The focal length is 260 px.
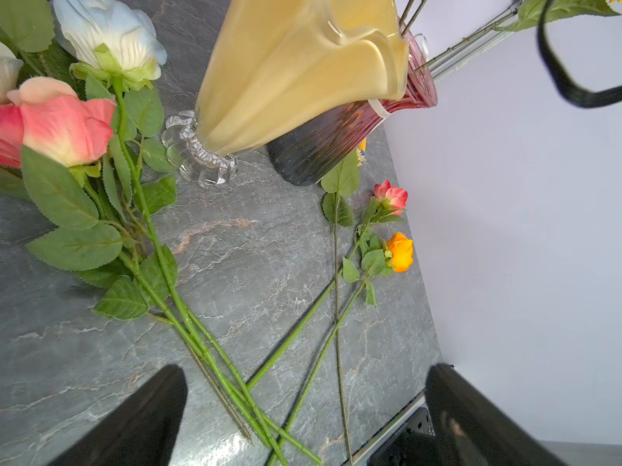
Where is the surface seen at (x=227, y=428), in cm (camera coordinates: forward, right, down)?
(25.1, -8.1, 17.6)

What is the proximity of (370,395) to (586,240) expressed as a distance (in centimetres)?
50.2

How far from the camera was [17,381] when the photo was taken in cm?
16.5

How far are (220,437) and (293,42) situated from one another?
307 millimetres

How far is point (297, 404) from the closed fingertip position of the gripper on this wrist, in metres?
0.255

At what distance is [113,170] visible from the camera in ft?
0.669

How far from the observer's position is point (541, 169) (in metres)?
0.573

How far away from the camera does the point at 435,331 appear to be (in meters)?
0.660

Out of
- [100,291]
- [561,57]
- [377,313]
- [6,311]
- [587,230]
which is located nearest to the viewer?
[6,311]

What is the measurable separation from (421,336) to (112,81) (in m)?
0.663

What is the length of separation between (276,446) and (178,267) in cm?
20.0

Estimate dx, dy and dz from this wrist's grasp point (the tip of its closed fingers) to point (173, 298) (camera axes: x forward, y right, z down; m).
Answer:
(0.137, -0.121, 0.006)

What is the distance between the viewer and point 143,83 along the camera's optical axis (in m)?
0.252

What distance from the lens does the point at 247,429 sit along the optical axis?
26.3cm

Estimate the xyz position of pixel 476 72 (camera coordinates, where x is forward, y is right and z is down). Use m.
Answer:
(0.670, 0.413, -0.380)

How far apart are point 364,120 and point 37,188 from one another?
305 millimetres

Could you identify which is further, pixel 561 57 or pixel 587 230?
pixel 561 57

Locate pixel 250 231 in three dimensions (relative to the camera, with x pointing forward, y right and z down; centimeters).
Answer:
(33.1, -7.8, -0.2)

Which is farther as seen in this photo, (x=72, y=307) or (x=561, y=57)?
(x=561, y=57)

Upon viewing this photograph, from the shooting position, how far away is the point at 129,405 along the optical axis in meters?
0.075

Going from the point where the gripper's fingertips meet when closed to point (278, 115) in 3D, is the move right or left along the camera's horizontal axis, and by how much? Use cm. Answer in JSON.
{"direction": "left", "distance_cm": 2.3}

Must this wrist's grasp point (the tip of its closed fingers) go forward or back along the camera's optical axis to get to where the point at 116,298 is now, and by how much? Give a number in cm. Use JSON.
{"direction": "forward", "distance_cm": 9.5}

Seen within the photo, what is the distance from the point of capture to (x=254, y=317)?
30.3cm

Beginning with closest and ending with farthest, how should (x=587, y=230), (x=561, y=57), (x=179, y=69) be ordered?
(x=179, y=69) < (x=587, y=230) < (x=561, y=57)

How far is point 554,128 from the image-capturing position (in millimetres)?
567

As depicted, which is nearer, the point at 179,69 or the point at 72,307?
the point at 72,307

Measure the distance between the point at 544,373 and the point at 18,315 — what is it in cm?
79.6
